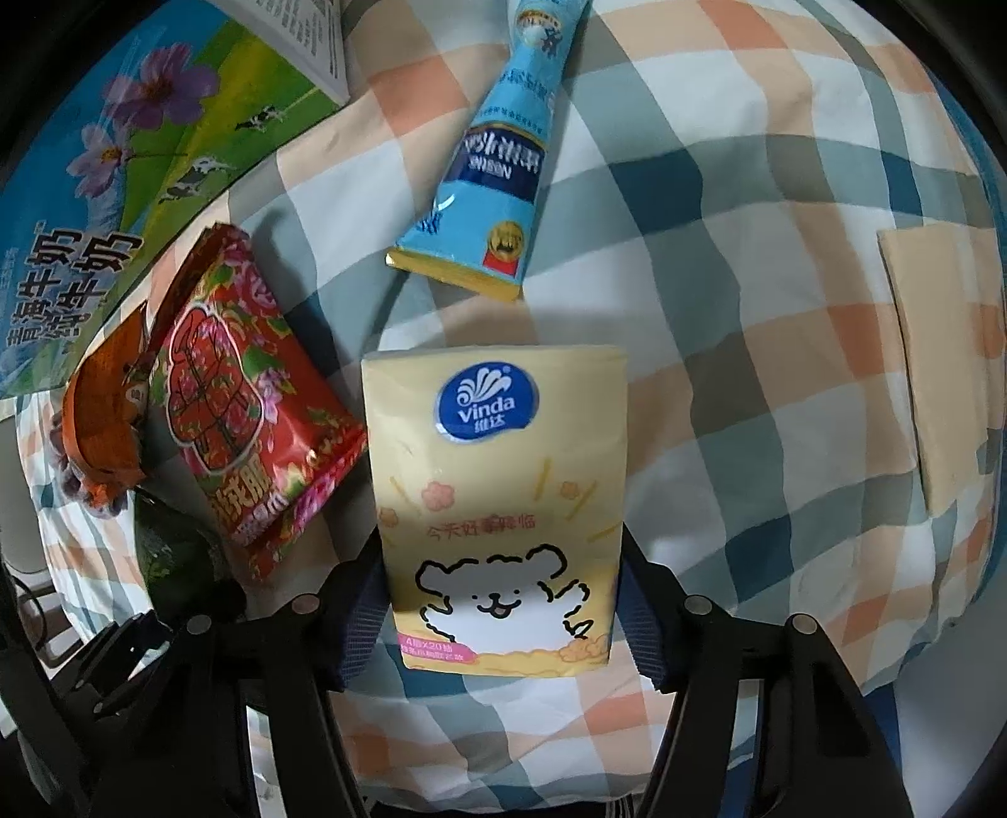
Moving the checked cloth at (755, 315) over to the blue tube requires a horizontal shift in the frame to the left.
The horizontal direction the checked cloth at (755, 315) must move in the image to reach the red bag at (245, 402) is left.
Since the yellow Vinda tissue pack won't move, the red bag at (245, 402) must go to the right in the image to meet it.
